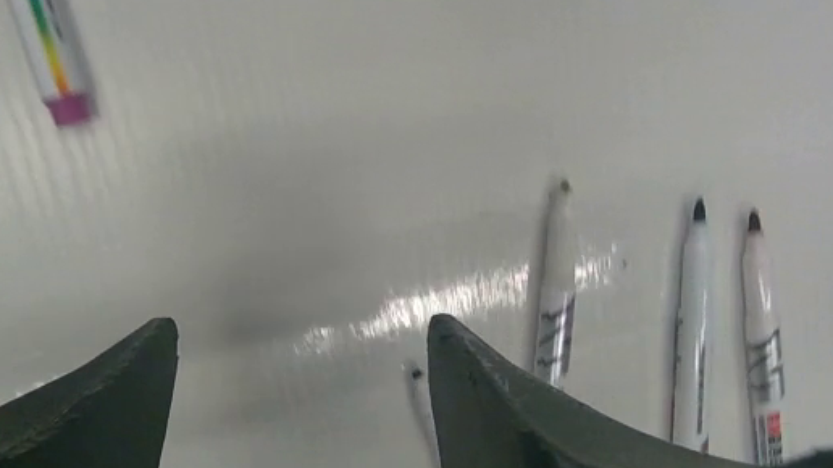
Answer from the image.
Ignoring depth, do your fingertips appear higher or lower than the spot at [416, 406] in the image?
The fingertips are higher in the image.

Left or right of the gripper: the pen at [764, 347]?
Hmm, right.

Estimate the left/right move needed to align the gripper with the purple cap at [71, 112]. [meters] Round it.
0.06 meters left, approximately.

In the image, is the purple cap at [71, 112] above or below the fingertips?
The purple cap at [71, 112] appears above the fingertips in the image.

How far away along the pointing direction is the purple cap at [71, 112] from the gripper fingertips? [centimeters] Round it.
Still 5 centimeters.

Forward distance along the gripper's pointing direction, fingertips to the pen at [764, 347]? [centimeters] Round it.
That'd be 2 centimeters.

